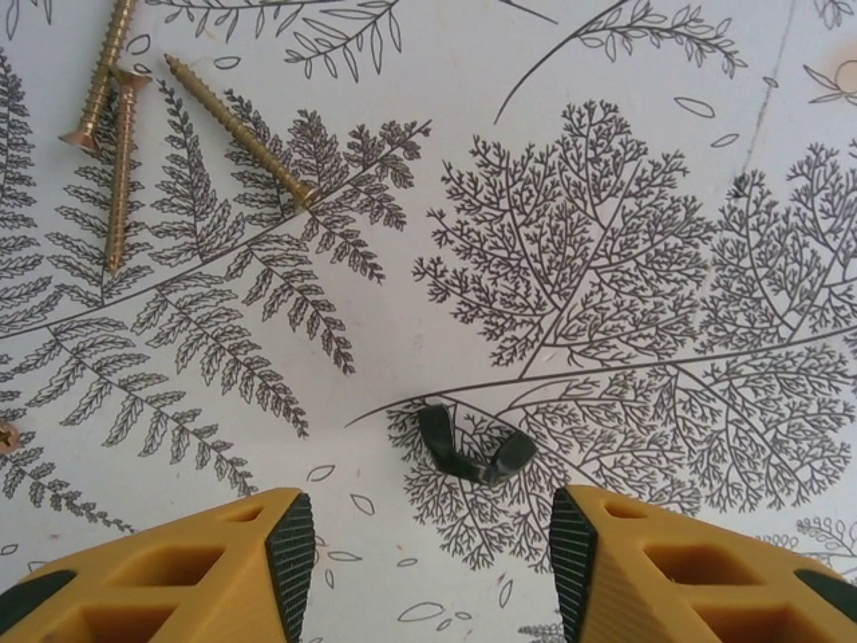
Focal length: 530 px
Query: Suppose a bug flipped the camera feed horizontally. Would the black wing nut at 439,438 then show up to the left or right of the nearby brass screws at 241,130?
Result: left
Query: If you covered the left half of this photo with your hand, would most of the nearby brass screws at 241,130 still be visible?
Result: no
